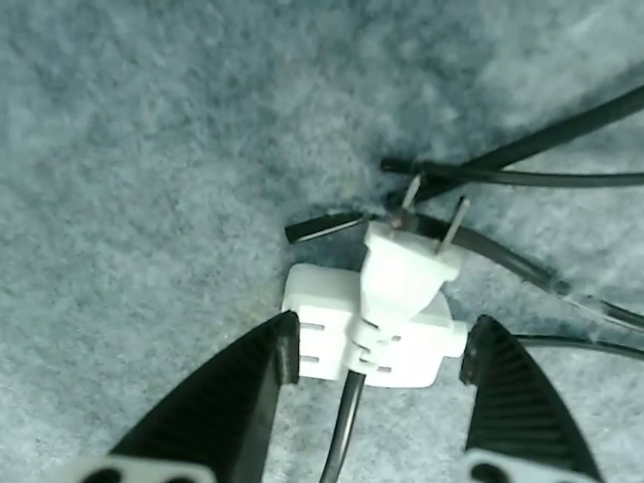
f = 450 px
spatial distance the white two-prong plug seen at (403, 268) to the socket block seen at (316, 347): 1.5 inches
measured depth of the spot at pixel (102, 179): 5.1 inches
the socket block seen at (316, 347) range from camera: 5.2 inches
the white two-prong plug seen at (403, 268) depth: 4.5 inches
larger camera distance the spot at pixel (611, 151) or the spot at pixel (613, 392): the spot at pixel (613, 392)
